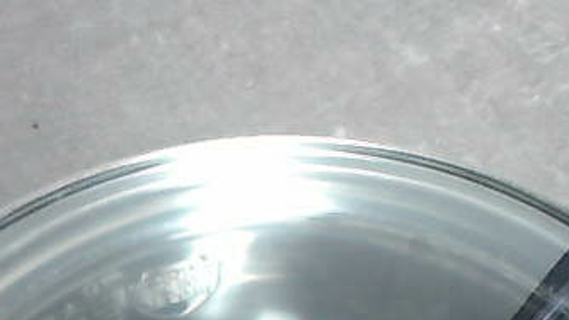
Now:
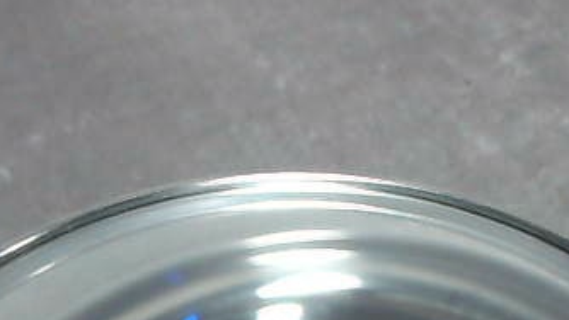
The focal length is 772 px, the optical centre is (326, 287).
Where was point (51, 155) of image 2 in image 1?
out of view
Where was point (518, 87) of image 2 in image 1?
out of view
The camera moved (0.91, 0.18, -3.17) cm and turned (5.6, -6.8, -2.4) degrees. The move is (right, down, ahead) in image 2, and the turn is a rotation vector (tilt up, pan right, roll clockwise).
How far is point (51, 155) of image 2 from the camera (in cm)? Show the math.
Match in image 1: out of view, so can't triangulate
Depth ≈ 47.5 cm
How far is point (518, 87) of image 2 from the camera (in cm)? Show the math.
Match in image 1: out of view, so can't triangulate
Depth ≈ 50.6 cm
